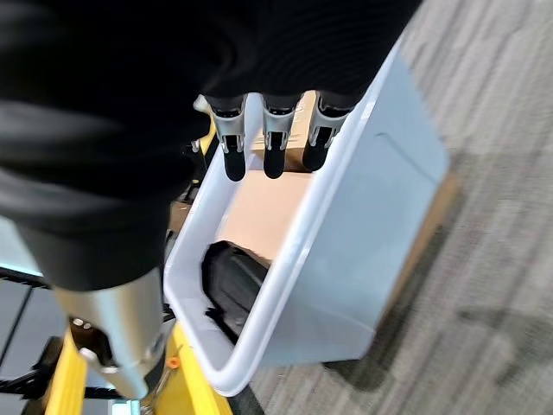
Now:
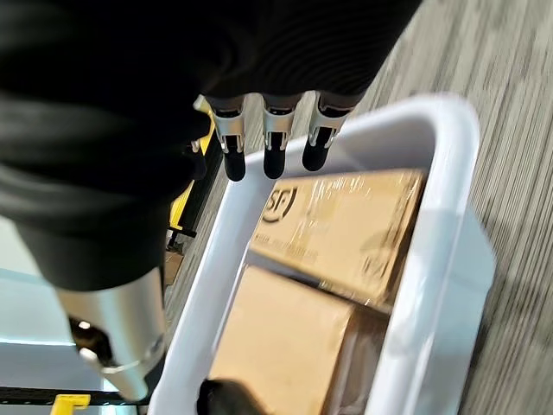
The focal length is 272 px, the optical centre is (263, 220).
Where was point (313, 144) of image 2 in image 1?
on the gripper
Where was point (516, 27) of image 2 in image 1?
out of view
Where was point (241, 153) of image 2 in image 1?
on the gripper
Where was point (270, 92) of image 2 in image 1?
on the gripper
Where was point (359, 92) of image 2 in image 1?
on the gripper
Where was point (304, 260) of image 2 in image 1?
hidden
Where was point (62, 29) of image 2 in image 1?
on the gripper
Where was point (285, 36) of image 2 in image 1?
on the gripper
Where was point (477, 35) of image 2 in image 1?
out of view
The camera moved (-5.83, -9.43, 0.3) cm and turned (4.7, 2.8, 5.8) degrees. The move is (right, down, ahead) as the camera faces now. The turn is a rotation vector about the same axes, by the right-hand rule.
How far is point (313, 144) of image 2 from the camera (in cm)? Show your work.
In image 1: it moves with the camera, so can't triangulate
Depth: about 14.8 cm
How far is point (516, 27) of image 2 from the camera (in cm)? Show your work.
In image 1: out of view, so can't triangulate
Depth: about 52.0 cm
